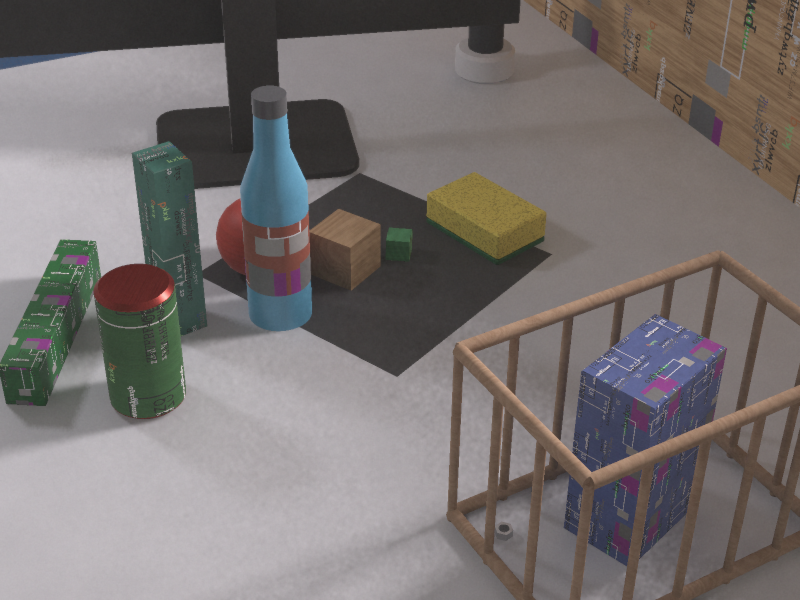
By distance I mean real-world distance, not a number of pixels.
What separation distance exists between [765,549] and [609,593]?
0.126 m

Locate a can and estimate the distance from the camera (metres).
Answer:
(140, 340), 1.107 metres

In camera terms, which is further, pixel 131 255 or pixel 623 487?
pixel 131 255

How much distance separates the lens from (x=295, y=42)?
176.4 cm

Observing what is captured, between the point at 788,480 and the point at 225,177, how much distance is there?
722 millimetres

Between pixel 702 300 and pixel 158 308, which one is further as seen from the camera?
pixel 702 300

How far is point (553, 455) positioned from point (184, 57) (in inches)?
39.81

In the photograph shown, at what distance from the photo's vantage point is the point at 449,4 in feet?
4.852

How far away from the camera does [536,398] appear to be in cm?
118.9

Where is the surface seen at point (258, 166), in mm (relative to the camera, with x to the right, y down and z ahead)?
(-123, -116, 1175)

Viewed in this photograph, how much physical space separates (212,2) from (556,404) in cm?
63.0

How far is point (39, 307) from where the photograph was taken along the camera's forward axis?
1218mm

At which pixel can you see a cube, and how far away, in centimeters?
(399,244), 134.7 centimeters

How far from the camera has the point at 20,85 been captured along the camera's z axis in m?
1.659

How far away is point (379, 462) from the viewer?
112.1cm

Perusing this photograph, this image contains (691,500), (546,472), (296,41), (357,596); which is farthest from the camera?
(296,41)

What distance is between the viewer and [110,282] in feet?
3.655

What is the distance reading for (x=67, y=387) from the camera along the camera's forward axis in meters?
1.195

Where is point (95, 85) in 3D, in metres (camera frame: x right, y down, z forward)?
(-0.373, -0.263, 1.661)
